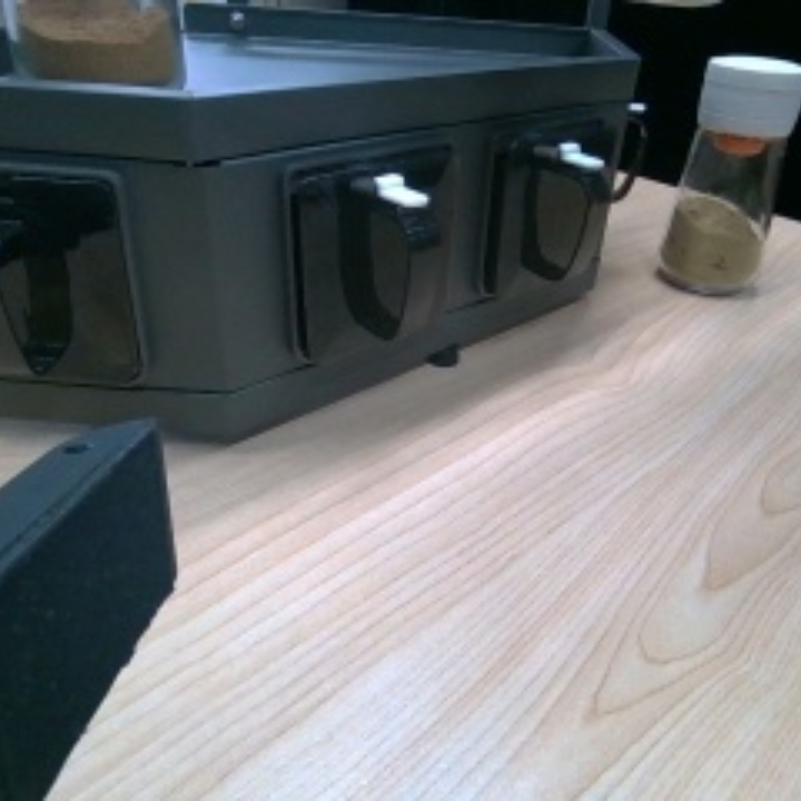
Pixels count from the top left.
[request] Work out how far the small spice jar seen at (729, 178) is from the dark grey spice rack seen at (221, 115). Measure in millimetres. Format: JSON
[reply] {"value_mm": 382}
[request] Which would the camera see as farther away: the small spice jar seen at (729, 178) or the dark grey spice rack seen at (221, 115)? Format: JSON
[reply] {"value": "small spice jar"}
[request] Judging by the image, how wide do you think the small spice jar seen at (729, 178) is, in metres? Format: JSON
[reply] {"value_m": 0.07}
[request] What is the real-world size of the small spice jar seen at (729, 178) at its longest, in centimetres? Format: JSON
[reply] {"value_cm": 16}
